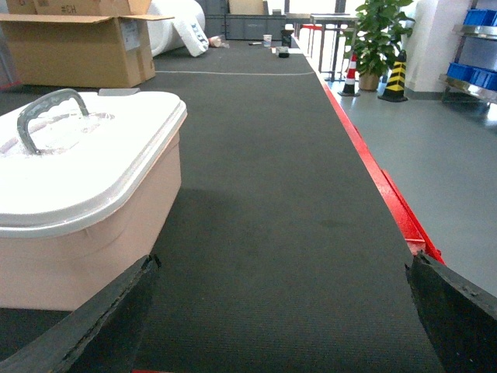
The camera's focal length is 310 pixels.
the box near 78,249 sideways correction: left by 16 cm
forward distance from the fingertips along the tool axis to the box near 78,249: 13 cm
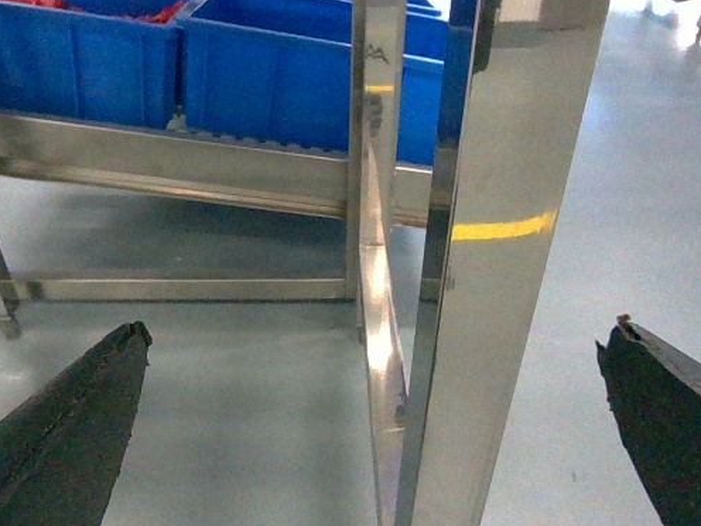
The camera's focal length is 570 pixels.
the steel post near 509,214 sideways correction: right by 6 cm
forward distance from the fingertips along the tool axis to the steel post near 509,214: 10 cm
